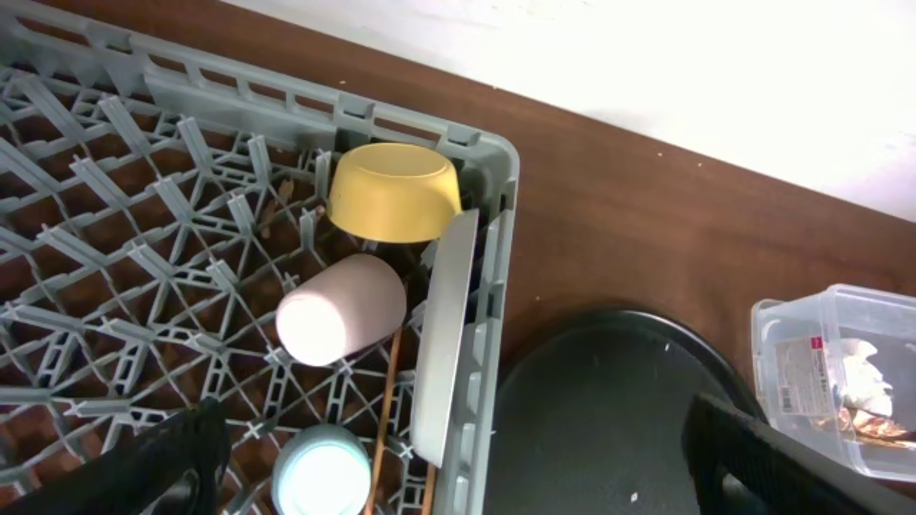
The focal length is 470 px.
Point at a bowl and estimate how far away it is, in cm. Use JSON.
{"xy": [394, 192], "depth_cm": 36.4}
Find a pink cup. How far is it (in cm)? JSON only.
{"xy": [341, 309], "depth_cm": 33.1}
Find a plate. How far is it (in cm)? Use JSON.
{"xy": [447, 336], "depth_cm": 27.2}
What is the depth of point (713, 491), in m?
0.085
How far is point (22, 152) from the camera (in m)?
0.384
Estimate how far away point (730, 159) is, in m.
0.633
